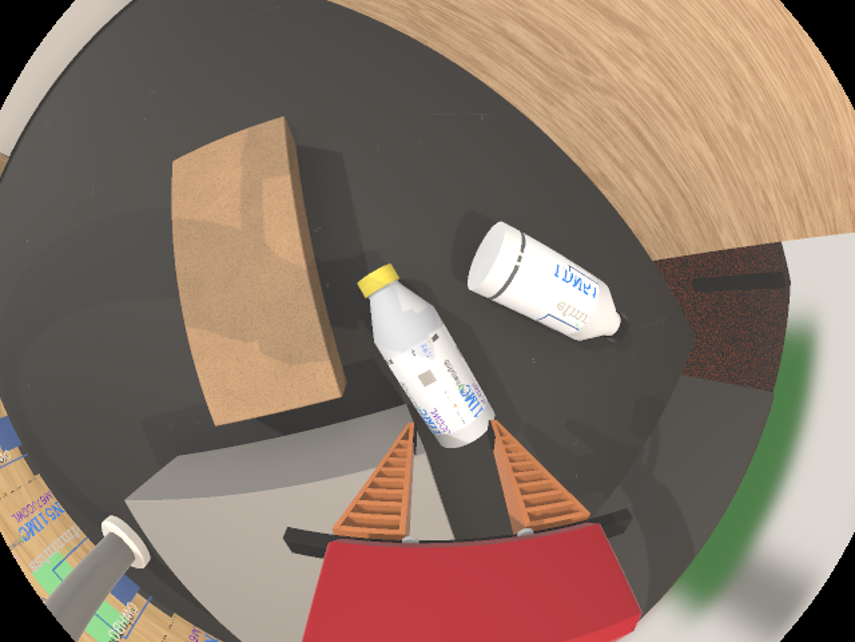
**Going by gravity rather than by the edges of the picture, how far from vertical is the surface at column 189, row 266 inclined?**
90 deg

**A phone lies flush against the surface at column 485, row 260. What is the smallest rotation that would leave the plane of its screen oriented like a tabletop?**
90 deg

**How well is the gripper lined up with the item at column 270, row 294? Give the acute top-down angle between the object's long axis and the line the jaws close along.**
77 deg

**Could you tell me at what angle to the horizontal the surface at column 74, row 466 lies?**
0 deg

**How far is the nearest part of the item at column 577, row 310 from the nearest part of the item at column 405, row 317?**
3.3 cm

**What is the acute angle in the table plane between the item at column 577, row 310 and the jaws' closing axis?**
23 deg

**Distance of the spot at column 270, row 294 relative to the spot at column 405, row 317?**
9.7 cm

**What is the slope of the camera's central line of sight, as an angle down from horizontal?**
79 deg

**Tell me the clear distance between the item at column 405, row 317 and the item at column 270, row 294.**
3.1 cm

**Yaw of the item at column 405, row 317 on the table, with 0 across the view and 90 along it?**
59 deg

